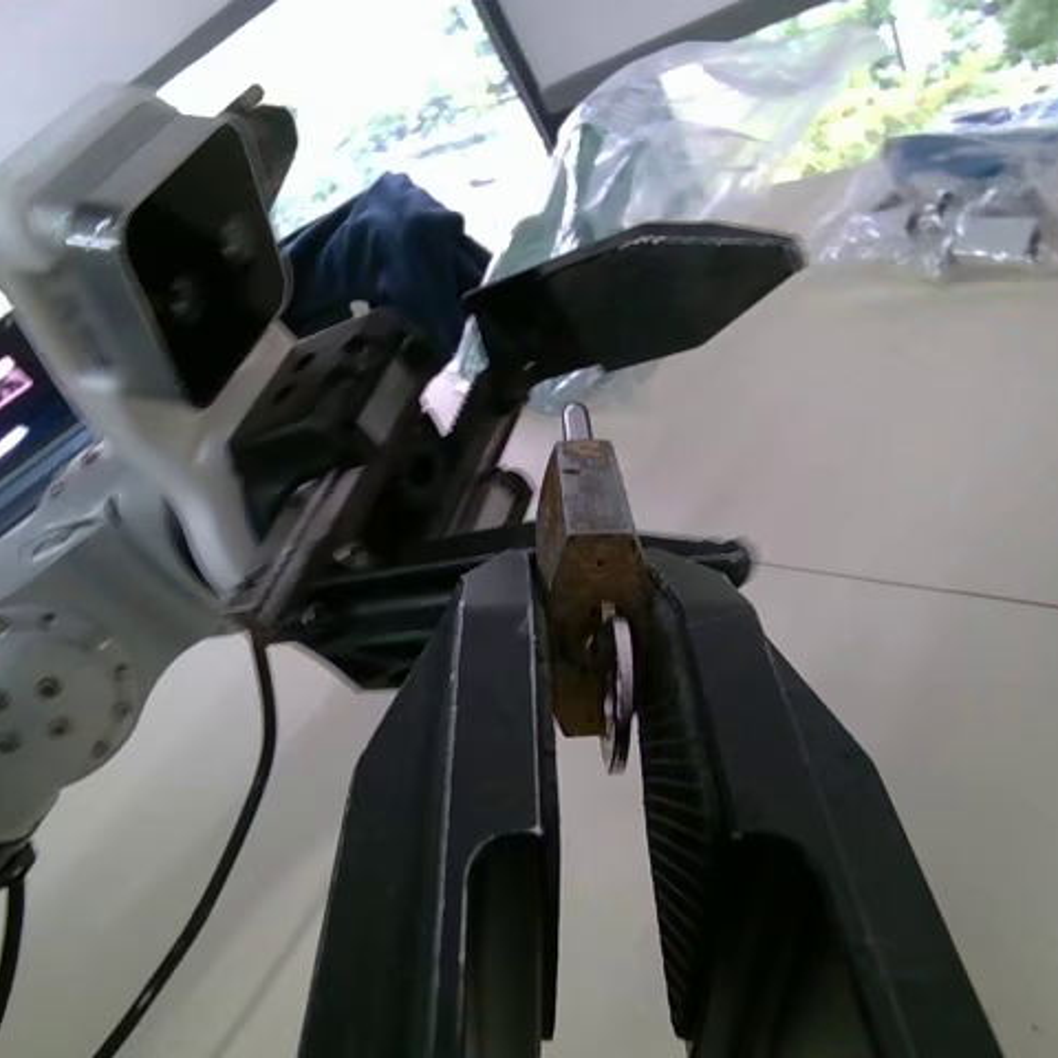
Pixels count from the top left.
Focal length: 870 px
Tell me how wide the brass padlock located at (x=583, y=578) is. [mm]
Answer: ~11 millimeters
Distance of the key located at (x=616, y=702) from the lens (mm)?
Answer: ~81 millimeters
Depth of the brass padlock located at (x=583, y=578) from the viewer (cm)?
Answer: ~8.6 centimeters
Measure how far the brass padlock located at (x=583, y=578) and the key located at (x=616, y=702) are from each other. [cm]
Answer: ~1.3 centimeters
